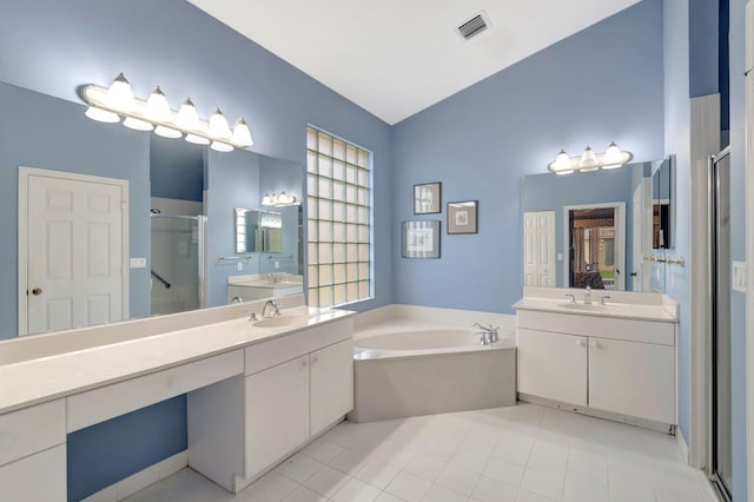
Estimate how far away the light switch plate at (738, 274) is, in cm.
116.6
